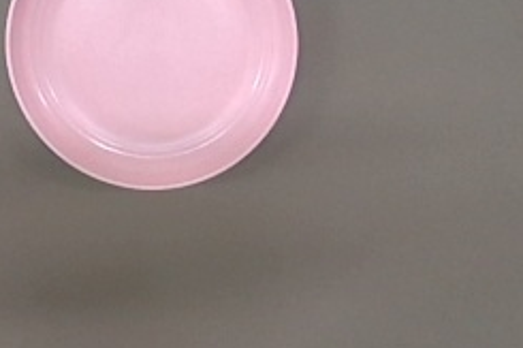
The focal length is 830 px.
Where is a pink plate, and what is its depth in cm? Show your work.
Location: (152, 20)
Endpoints: (7, 43), (295, 43)
Apparent span = 295 - 7 = 288 px
True span ~ 19.7 cm
Depth = focal length * true span / apparent span = 830 * 19.7 / 288 = 56.8 cm
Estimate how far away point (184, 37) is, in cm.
58.0
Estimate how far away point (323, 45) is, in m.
0.59
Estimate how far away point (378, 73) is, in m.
0.59
